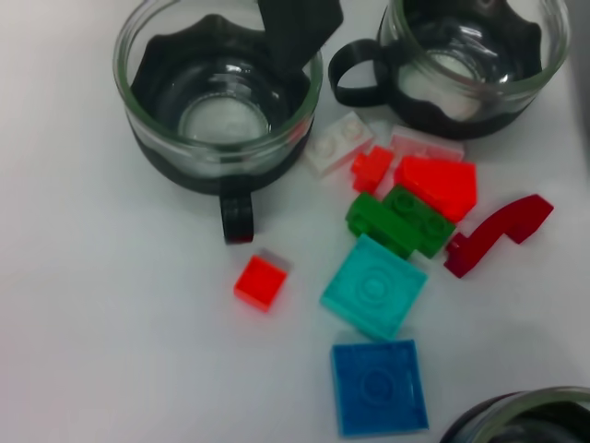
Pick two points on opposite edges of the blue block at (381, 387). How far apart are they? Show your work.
Actual span: about 3.2 cm
Endpoints: (335, 392), (420, 384)
Span in pixels = sqrt((420 - 335)^2 + (392 - 384)^2) = 85 px
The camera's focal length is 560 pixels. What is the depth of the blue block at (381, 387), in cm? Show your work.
Distance from the camera = focal length * actual span / span in pixels = 560 * 3.2 / 85 = 21.1 cm
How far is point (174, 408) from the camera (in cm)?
20.2
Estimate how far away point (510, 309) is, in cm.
23.2
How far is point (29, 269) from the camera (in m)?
0.214
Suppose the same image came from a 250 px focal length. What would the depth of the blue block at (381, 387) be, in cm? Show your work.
Distance from the camera = focal length * actual span / span in pixels = 250 * 3.2 / 85 = 9.4 cm
